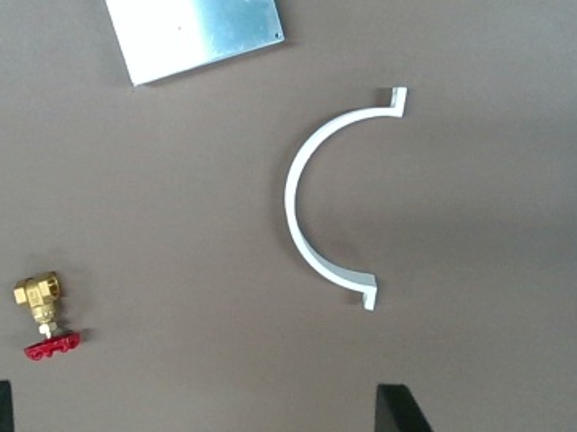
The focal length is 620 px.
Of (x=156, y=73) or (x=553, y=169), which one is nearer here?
(x=156, y=73)

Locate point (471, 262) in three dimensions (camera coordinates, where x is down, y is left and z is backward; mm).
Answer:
(43, -168, -591)

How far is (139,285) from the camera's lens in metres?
0.578

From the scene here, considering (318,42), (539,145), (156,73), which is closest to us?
(156,73)

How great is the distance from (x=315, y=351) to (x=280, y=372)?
40mm

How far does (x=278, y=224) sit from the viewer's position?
57.1 cm

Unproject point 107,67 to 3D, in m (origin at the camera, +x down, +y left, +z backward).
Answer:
(-0.132, 0.161, -0.527)

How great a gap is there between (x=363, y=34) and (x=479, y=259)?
23.4 cm

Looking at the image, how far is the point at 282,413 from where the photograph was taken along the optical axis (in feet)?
2.027

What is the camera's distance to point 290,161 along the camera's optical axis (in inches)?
21.95

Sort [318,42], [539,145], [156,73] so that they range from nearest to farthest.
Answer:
[156,73]
[318,42]
[539,145]

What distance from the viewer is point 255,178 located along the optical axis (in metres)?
0.559

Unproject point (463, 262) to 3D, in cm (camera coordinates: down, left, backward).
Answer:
(4.3, -16.0, -59.0)

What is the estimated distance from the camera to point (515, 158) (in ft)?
1.867

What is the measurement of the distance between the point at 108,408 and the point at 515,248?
0.420 m

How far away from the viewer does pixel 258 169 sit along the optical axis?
0.557 metres

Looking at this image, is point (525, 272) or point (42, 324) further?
point (525, 272)

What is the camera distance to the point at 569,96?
1.832 ft

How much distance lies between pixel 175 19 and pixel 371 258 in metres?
0.276

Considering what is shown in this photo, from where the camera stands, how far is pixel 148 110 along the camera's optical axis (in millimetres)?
539

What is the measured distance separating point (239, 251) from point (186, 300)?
70 millimetres

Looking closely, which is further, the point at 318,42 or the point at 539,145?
the point at 539,145

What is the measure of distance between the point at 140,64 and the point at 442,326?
36.8cm
